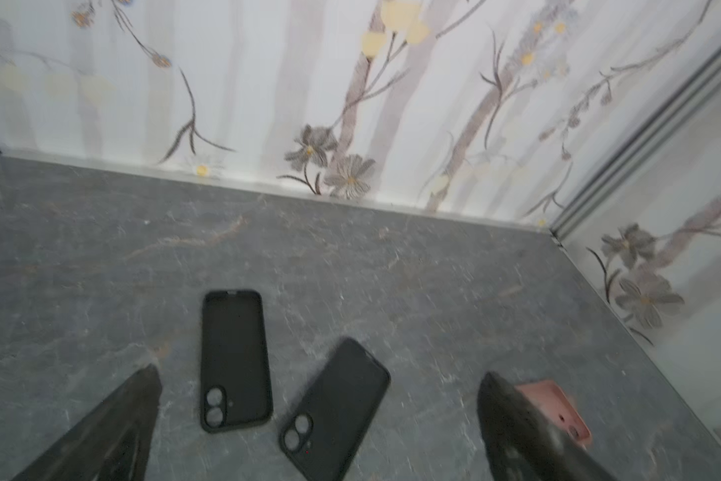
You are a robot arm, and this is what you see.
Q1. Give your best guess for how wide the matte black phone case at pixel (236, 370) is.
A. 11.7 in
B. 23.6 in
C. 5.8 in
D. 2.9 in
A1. D

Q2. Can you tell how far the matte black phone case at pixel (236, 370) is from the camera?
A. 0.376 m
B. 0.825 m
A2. A

